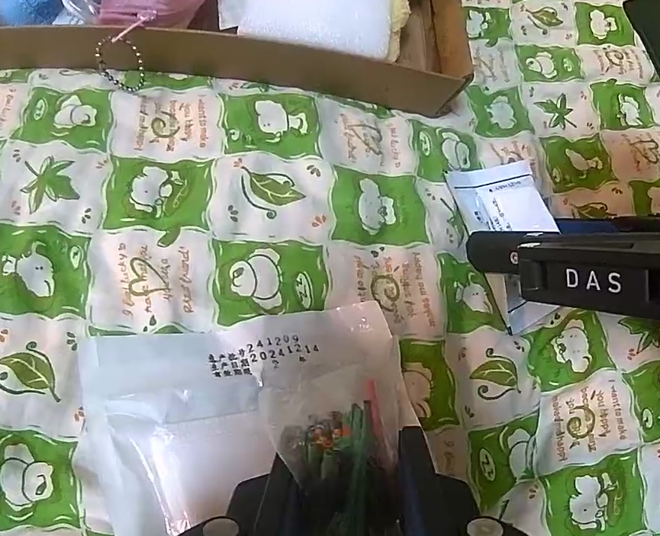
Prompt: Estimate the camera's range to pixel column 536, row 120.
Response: ~10.4 in.

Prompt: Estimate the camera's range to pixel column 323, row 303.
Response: ~7.2 in.

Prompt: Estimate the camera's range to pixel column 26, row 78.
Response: ~7.3 in.

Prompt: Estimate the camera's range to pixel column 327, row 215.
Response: ~7.8 in.

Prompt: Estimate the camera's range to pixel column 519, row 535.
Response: ~2.6 in.

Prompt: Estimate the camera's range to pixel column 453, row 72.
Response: ~8.9 in.

